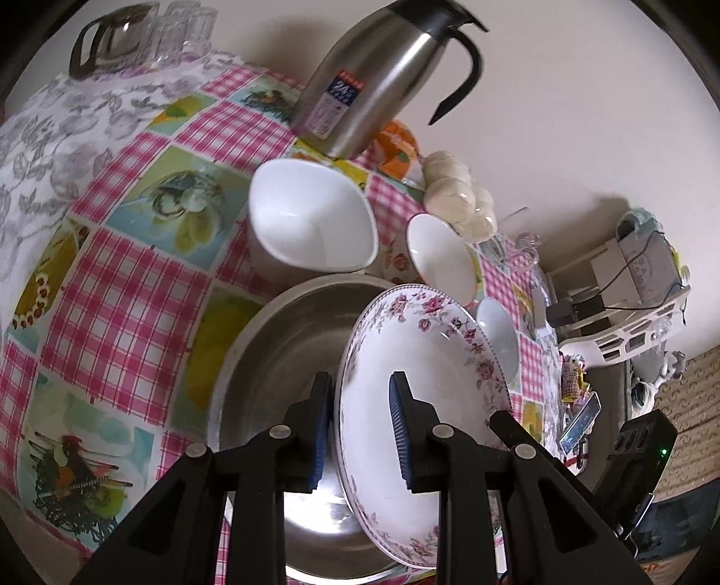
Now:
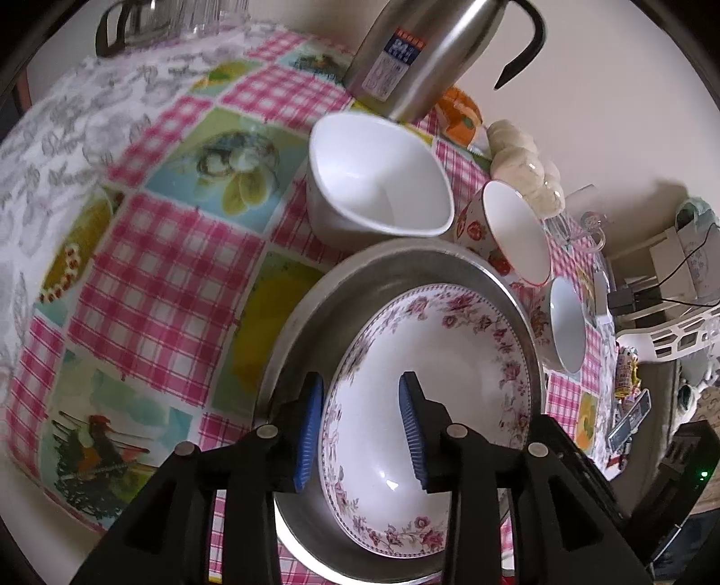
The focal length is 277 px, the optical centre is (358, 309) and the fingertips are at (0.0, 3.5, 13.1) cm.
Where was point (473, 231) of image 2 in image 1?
[399, 262]
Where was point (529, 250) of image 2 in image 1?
[454, 276]
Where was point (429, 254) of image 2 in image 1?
[355, 286]
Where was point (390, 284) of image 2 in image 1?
[316, 320]
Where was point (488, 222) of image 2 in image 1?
[411, 254]
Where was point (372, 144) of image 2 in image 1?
[306, 187]
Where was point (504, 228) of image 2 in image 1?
[428, 258]
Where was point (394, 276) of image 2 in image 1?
[320, 309]
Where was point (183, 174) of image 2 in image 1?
[141, 213]
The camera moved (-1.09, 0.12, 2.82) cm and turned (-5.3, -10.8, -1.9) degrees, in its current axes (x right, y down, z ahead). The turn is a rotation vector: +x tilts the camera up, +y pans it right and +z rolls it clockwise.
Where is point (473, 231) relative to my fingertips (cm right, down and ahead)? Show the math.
Same point in image 1: (399, 262)
Lens distortion: too large to triangulate
Depth ≈ 22.1 cm
Right of the camera ≈ 10.1 cm
Down from the camera ≈ -6.9 cm
From the fingertips = (right, down, depth) - fingertips = (10.1, -6.9, 22.1) - (0.0, 3.5, 13.1) = (10.1, -10.4, 9.0) cm
If I closed now, would that point be between the fingertips? no
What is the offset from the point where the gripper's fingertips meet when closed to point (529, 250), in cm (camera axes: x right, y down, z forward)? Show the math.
Same point in image 1: (454, 276)
Lens distortion: too large to triangulate
Depth ≈ 26.1 cm
Right of the camera ≈ 19.0 cm
Down from the camera ≈ -6.5 cm
From the fingertips = (right, down, depth) - fingertips = (19.0, -6.5, 26.1) - (0.0, 3.5, 13.1) = (19.0, -10.0, 13.0) cm
If I closed now, would that point be between the fingertips? no
